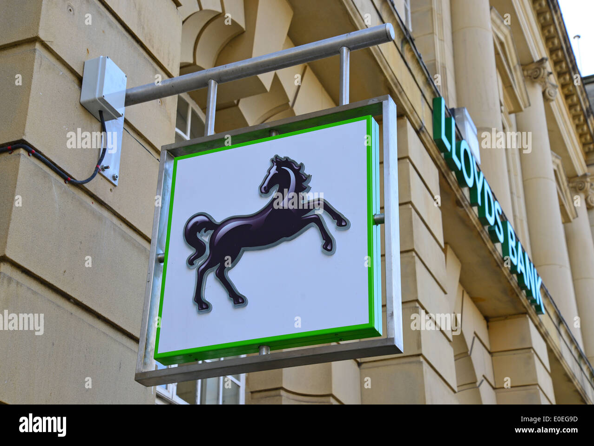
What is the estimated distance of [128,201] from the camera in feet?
17.5

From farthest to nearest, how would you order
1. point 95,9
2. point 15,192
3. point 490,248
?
point 490,248
point 95,9
point 15,192

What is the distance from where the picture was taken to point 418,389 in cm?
919

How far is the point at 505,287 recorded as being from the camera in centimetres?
1463

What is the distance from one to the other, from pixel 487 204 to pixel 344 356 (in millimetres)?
9439

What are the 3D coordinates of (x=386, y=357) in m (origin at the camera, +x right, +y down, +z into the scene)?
(1.04, 1.56, 9.56)

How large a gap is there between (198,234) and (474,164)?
8.68 metres

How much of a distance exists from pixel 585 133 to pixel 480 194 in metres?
20.5

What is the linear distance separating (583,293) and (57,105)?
80.1 feet

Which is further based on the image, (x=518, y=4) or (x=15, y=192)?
(x=518, y=4)

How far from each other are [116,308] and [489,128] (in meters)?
12.5

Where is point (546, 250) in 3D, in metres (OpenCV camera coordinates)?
(6.63, 0.74, 21.88)

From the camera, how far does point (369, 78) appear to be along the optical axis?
32.8 feet

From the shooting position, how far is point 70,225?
4725 mm

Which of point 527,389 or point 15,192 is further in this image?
point 527,389

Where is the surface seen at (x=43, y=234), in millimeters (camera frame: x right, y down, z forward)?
(-1384, 61, 4487)

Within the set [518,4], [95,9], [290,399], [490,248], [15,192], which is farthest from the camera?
[518,4]

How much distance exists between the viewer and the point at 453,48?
17.6 m

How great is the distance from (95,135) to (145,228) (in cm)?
71

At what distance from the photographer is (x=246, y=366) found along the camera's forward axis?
407cm

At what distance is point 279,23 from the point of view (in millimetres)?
9344

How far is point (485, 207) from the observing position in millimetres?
12776

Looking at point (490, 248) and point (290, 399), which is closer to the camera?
point (290, 399)
